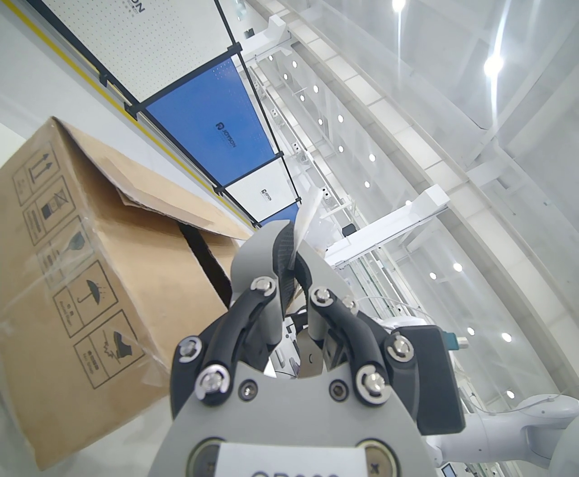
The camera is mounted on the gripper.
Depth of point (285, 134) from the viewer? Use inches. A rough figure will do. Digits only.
395
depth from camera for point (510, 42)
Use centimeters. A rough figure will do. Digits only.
449
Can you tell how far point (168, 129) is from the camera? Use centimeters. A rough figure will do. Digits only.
215
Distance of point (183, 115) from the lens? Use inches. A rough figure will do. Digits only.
83
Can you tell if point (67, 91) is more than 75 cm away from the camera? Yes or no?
yes
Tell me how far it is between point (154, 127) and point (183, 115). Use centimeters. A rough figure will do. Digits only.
31
